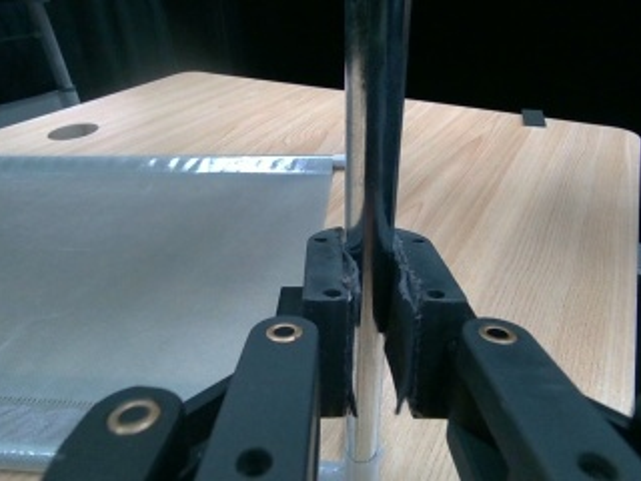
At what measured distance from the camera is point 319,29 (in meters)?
1.206

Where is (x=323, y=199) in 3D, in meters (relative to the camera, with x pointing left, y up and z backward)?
(-0.002, 0.030, -0.323)

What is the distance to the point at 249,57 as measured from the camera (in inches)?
52.83

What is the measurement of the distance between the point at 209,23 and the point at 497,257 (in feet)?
4.446

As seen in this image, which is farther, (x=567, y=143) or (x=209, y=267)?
(x=567, y=143)

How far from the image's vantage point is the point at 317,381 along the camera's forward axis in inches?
2.56

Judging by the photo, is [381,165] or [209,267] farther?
[209,267]

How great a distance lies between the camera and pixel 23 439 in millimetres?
170

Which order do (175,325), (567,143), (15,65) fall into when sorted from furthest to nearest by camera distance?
1. (15,65)
2. (567,143)
3. (175,325)

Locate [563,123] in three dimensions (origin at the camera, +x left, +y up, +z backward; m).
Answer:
(-0.250, 0.120, -0.443)

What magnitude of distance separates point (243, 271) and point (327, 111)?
11.48 inches

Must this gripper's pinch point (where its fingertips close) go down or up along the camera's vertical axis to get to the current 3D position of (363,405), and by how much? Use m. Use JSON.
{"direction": "down", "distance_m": 0.032}

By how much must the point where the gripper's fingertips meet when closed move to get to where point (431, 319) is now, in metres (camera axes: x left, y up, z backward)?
(-0.007, -0.005, 0.045)

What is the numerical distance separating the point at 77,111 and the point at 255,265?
16.10 inches

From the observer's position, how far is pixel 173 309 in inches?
9.04

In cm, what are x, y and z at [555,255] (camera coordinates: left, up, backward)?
(-14.1, -0.9, -25.8)

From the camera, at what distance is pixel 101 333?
217 mm

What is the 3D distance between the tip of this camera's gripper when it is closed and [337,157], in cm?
27.7

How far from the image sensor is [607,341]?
0.662 feet

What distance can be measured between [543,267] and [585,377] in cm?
7.8

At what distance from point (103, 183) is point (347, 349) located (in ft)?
1.115

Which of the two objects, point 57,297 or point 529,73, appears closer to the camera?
point 57,297

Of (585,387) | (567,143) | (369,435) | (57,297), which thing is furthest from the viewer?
(567,143)

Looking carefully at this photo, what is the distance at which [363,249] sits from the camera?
8.9 cm

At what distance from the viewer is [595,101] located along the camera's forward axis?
0.932 meters

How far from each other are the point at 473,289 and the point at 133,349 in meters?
0.176

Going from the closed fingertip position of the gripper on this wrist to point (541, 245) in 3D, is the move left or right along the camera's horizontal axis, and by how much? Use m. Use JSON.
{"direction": "right", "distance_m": 0.126}
